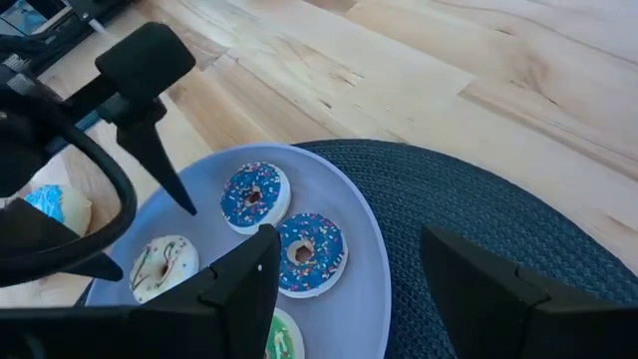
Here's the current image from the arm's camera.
Quick one: lateral offset from the jaws to the small donut at [313, 242]? left by 1.4cm
Along the gripper's pointing direction, would the lavender plate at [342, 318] lie beyond a 5cm advance? nope
Vertically, in the tool's frame, how far is it from the tool tip's line to the lavender plate? down by 6.6cm
Estimate the vertical offset, in the gripper's frame, from the end-effector axis to the small donut at [313, 242]. down by 4.0cm
Is the small donut at [313, 242] beyond where the jaws end up after a 3cm advance along their pointing direction? yep
